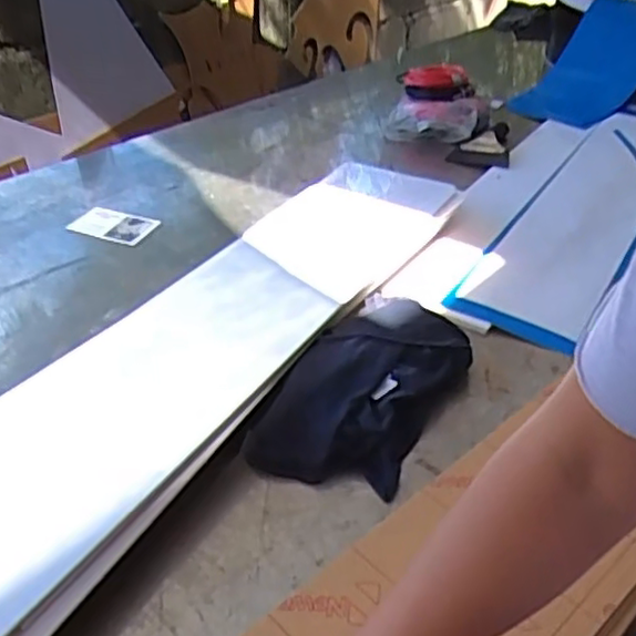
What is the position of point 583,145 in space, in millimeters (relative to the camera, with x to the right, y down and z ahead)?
(523, -340, 1437)

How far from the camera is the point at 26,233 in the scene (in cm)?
126.7

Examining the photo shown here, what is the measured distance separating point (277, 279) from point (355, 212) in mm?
239

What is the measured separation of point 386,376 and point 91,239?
0.642 metres

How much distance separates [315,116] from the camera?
5.564ft

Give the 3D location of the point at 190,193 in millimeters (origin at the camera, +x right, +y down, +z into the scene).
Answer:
(-246, -240, 1423)

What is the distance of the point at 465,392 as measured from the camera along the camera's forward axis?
89.3cm

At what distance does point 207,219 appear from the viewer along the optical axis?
4.398ft

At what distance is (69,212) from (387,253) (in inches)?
23.57

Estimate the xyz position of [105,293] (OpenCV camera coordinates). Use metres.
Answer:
(-0.310, -0.037, 1.085)

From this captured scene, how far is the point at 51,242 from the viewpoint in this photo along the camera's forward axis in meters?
1.243

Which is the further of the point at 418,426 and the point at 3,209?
the point at 3,209

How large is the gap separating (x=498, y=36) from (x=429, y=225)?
45.08 inches

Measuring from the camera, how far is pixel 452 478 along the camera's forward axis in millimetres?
755

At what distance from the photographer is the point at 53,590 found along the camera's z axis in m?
0.612

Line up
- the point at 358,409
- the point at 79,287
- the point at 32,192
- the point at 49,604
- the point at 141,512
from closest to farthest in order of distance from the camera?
the point at 49,604
the point at 141,512
the point at 358,409
the point at 79,287
the point at 32,192

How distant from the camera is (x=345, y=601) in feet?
2.111

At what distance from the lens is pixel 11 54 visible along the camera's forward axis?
8.024 feet

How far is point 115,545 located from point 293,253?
1.892 feet

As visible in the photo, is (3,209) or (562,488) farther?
(3,209)

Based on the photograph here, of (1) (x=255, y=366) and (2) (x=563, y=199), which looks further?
(2) (x=563, y=199)

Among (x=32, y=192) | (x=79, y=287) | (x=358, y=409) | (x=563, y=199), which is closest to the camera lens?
(x=358, y=409)

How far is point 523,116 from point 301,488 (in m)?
1.225
